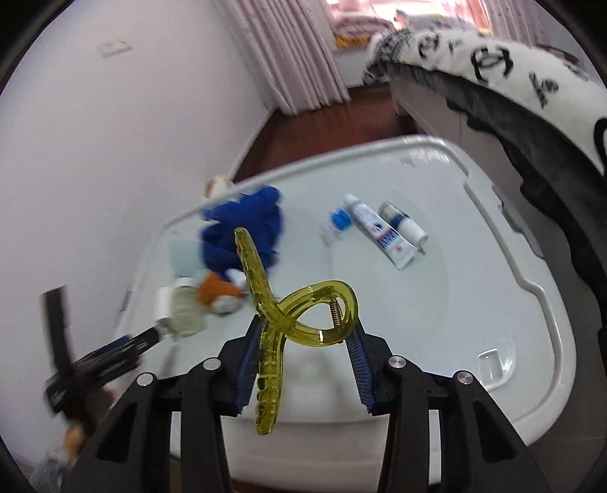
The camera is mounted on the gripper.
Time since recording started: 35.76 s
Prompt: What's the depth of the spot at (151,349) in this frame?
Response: Roughly 28.0 cm

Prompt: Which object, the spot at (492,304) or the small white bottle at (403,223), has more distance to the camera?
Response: The small white bottle

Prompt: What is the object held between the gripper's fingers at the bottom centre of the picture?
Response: A hair claw clip

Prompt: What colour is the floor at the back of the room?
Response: The floor is dark reddish-brown.

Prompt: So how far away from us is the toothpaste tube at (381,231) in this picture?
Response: Roughly 24.7 cm

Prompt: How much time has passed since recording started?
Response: 35.76 seconds have passed since recording started.

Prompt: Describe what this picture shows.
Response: A black two-fingered gripper holds a translucent yellow-green clip above a white surface with a tube, small bottles and a fuzzy blue item on it, in a room with a bed and curtains.

